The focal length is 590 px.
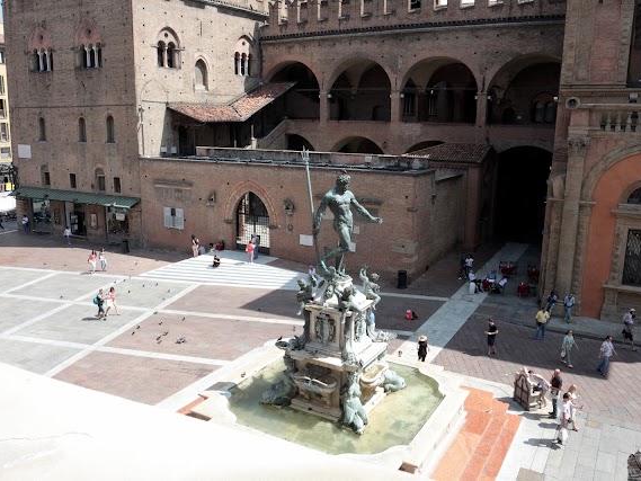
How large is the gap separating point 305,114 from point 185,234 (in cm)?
1420

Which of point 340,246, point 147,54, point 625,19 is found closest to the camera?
point 340,246

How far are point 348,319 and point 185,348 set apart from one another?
761 centimetres

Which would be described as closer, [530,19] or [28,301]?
[28,301]

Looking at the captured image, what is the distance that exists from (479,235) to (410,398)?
1916 centimetres

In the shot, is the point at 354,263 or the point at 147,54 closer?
the point at 354,263

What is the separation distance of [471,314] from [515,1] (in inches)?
688

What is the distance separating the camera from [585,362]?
1735cm

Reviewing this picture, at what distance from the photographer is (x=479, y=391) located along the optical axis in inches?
587

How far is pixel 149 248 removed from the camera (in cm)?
3348

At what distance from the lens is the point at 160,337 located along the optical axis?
19.1 meters

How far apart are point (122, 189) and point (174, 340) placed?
17700 mm

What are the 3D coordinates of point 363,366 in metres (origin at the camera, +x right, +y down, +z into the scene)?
(0.90, 2.65, 12.39)

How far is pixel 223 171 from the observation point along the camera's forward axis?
2975 centimetres

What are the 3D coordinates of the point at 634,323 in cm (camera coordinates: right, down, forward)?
(1074, 285, 2013)

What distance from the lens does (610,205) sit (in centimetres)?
2013

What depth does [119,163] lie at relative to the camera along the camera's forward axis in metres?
33.8

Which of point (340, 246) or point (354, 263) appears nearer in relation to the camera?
point (340, 246)

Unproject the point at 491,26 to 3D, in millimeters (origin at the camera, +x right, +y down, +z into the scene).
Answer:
(8947, -11187, 30789)

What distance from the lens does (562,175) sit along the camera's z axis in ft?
68.9

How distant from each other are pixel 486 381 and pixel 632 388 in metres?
3.87

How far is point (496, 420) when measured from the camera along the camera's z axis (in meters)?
13.5

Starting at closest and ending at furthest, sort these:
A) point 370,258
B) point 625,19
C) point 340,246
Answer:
point 340,246
point 625,19
point 370,258
